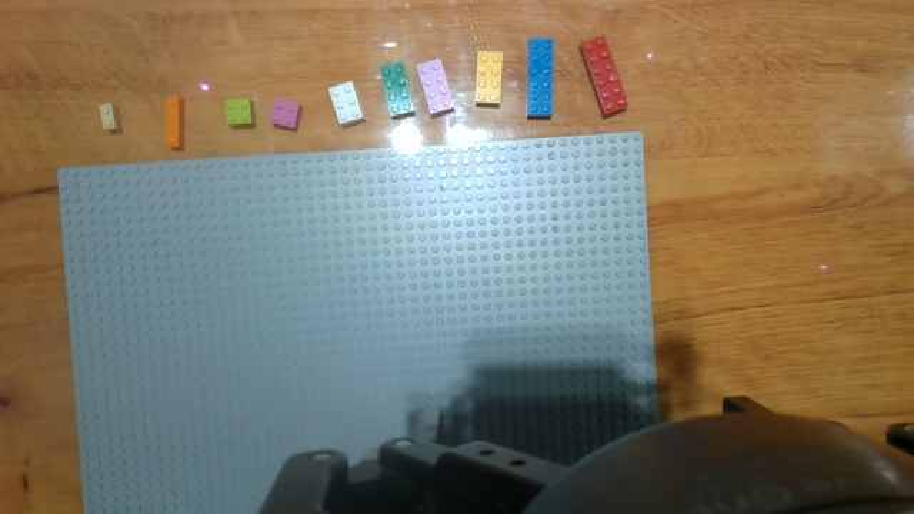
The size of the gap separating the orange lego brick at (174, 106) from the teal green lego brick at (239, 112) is 0.03 m.
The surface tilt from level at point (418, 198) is 1 degree.
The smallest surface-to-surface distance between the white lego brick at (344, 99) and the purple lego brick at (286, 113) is 0.02 m.
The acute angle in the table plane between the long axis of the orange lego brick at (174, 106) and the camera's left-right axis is 90 degrees.
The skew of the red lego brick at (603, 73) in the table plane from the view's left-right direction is 70 degrees.
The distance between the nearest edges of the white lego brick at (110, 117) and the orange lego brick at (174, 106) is 0.03 m.
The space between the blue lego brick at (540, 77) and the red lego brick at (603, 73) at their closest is 0.02 m.
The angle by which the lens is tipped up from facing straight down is 1 degree.
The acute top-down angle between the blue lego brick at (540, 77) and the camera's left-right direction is 90 degrees.
